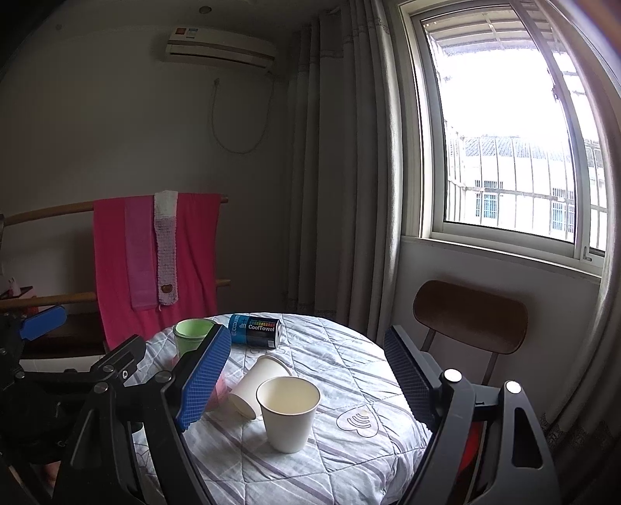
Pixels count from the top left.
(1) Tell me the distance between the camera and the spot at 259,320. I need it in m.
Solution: I'd say 0.496 m.
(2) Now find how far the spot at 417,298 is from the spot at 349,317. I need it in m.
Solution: Just about 0.381 m.
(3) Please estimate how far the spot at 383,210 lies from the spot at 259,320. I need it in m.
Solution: Just about 0.660 m.
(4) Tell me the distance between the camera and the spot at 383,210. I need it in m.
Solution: 0.896 m.
